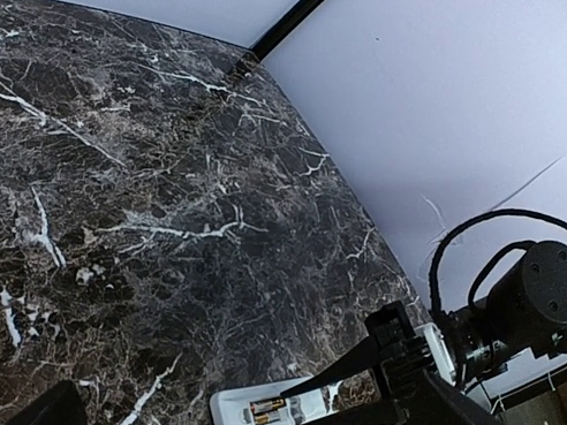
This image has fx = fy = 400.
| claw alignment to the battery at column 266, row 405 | right by 1.9 cm / down by 19.3 cm |
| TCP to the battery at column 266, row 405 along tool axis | 13.8 cm |
